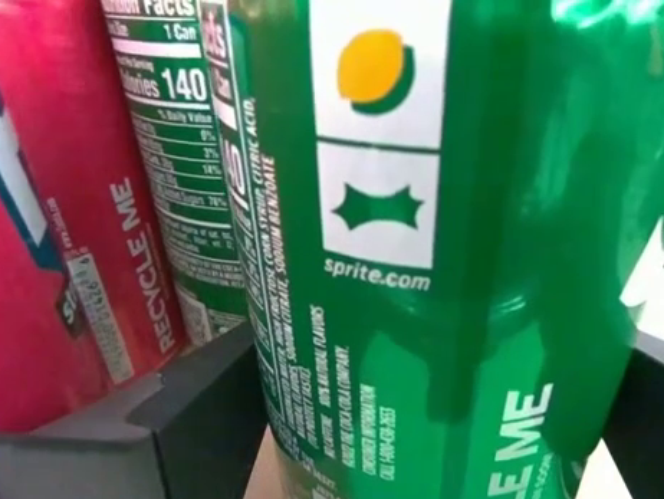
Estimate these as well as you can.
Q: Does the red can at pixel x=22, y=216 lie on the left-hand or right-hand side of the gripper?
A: Left.
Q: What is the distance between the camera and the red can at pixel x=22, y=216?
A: Approximately 7.7 centimeters.
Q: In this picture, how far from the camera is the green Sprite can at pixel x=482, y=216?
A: Approximately 5.1 centimeters.
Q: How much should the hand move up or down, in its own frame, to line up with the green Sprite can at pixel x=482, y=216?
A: 4.2 centimeters up.
